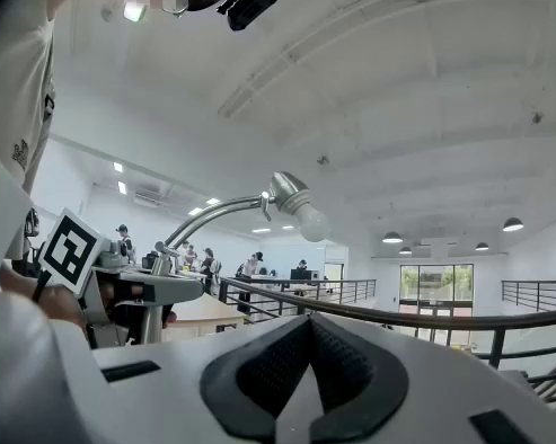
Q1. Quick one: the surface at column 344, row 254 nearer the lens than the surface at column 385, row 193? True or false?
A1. False

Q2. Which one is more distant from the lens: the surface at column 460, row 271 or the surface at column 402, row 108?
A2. The surface at column 460, row 271

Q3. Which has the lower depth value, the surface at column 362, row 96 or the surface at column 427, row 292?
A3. The surface at column 362, row 96

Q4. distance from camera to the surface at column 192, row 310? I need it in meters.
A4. ~1.6 m

